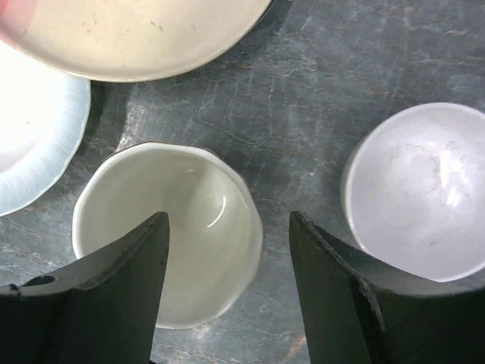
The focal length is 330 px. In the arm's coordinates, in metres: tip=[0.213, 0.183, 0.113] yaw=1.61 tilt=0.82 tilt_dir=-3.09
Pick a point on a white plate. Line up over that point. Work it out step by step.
White plate: pixel (0, 108)
Where the gripper would land: (231, 194)
Error right in the image ~ -0.168 m
Error up in the image ~ 0.064 m
Image right, in the arm's axes = (cos(yaw), sin(yaw)) = (cos(1.61), sin(1.61)) = (-0.039, 0.999)
Image up, in the arm's axes = (-sin(yaw), cos(yaw)) = (-0.999, -0.039)
Move = error right * image right + error up * image up = -0.168 * (-0.039, 0.999) + 0.064 * (-0.999, -0.039) = (-0.057, -0.170) m
New position = tip + move = (0.213, 0.183) + (-0.057, -0.170) = (0.156, 0.013) m
Distance to move = sqrt((-0.057)**2 + (-0.170)**2) = 0.179 m
Already lined up (within 0.02 m)? 0.179 >= 0.02, so no
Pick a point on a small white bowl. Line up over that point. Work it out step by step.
Small white bowl: pixel (436, 185)
Where the gripper would land: (231, 194)
Error right in the image ~ 0.151 m
Error up in the image ~ 0.007 m
Image right, in the arm's axes = (cos(yaw), sin(yaw)) = (cos(1.61), sin(1.61)) = (-0.039, 0.999)
Image up, in the arm's axes = (-sin(yaw), cos(yaw)) = (-0.999, -0.039)
Move = error right * image right + error up * image up = 0.151 * (-0.039, 0.999) + 0.007 * (-0.999, -0.039) = (-0.013, 0.151) m
New position = tip + move = (0.213, 0.183) + (-0.013, 0.151) = (0.200, 0.334) m
Distance to move = sqrt((-0.013)**2 + 0.151**2) = 0.152 m
Already lined up (within 0.02 m)? 0.152 >= 0.02, so no
